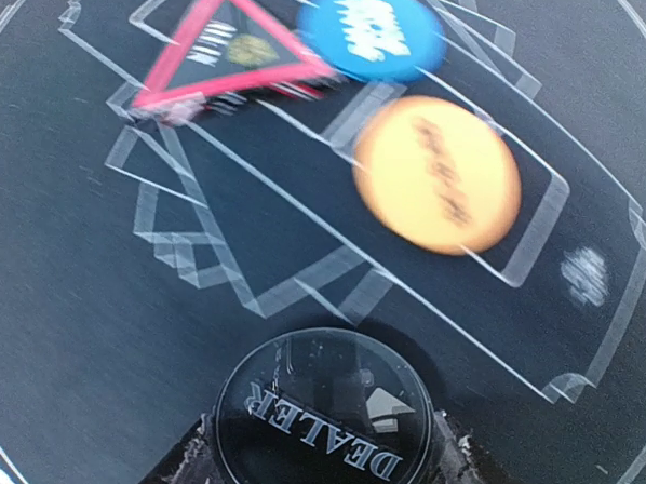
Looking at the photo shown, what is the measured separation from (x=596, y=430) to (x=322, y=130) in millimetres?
144

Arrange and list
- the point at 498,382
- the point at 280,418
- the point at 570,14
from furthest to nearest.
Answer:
1. the point at 570,14
2. the point at 498,382
3. the point at 280,418

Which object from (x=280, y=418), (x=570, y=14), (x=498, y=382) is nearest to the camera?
(x=280, y=418)

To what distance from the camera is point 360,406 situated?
0.08m

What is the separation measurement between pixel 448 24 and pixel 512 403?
13.9 cm

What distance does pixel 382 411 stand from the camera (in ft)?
0.25

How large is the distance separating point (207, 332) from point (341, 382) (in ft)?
0.14

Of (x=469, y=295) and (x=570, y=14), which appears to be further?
(x=570, y=14)

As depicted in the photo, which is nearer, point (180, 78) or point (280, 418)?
point (280, 418)

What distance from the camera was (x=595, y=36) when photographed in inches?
4.96

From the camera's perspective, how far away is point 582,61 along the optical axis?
122mm

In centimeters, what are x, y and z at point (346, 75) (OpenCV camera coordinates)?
(0.8, -5.6, 11.5)

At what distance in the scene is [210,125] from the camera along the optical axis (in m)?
0.11

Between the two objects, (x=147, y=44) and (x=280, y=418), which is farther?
(x=147, y=44)

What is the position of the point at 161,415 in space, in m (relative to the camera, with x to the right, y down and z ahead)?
(-0.049, 0.052, 0.095)

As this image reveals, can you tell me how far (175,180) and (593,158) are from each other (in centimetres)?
15.2

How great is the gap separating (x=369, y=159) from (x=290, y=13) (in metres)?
0.07

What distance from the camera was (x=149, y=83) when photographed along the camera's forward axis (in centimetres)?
10.3

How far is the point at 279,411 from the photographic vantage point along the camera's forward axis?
0.255 feet

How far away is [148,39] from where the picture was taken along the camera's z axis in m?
0.12

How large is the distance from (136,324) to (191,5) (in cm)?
12.3

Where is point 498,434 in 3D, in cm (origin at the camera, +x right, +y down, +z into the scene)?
(5.5, 6.0, 9.5)

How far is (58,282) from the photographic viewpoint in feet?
0.33
